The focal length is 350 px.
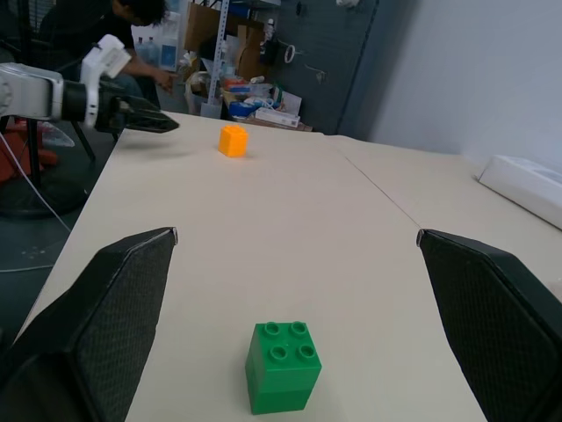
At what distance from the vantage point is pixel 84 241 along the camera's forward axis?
0.283m

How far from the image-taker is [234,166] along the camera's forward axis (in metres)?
0.497

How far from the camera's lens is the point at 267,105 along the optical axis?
1.495 meters

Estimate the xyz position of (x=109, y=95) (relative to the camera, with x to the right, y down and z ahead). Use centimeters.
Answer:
(-20.8, -14.3, 42.8)

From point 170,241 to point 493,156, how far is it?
0.799 metres

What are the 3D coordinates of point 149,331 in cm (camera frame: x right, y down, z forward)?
(-3.0, 2.8, 8.1)

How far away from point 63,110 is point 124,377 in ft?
1.429

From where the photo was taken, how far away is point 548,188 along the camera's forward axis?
1.995ft

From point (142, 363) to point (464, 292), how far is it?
0.242 ft

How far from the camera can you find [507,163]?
68.3cm

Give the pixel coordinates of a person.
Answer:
(113, 18)

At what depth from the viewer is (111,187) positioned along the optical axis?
0.370m

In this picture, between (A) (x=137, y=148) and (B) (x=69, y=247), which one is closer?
(B) (x=69, y=247)

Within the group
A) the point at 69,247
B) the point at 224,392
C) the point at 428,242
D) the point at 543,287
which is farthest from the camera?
the point at 69,247

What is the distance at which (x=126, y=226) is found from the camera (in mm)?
312

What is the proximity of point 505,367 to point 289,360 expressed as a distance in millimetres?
127

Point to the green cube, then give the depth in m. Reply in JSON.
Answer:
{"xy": [283, 377], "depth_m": 0.175}

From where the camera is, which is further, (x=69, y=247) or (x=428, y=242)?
(x=69, y=247)

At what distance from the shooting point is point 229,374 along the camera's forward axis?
0.207 meters
